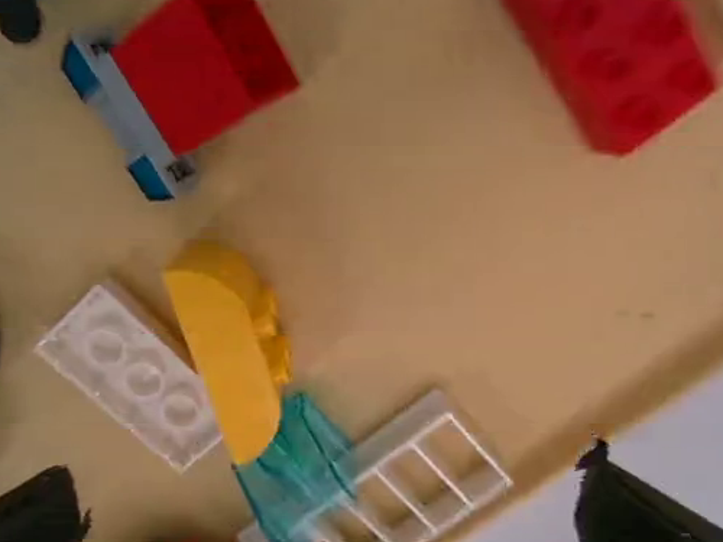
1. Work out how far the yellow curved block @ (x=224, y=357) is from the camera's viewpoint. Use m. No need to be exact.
0.16 meters
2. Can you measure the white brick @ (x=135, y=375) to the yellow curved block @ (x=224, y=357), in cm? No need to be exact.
4 centimeters
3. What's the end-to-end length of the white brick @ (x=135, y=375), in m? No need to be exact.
0.06 meters
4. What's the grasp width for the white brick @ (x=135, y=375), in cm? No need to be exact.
3 centimeters
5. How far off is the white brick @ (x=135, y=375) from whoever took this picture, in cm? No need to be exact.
18 centimeters
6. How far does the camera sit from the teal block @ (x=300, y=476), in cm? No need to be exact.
19 centimeters
